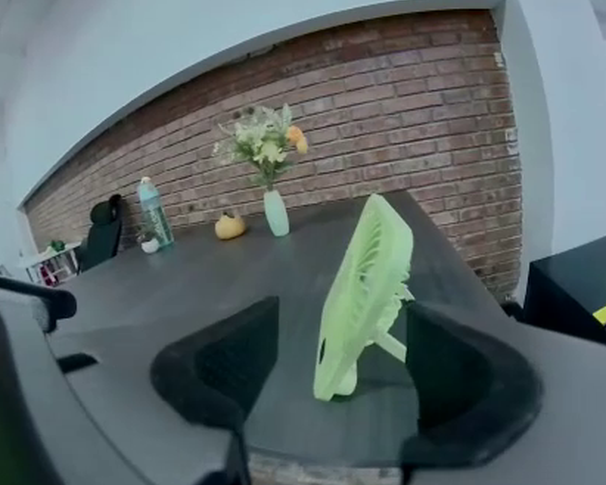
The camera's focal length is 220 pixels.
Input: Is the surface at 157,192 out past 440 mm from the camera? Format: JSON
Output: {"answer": true}
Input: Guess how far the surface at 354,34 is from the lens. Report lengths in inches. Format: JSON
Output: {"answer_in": 23.1}
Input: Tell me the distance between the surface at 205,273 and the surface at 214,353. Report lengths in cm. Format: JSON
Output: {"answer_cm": 49.2}
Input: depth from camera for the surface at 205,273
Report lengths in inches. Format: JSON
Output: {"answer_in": 20.2}
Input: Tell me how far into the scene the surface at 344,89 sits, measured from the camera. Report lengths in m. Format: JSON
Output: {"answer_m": 0.690}
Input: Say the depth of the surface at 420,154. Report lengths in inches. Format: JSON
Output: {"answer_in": 27.8}
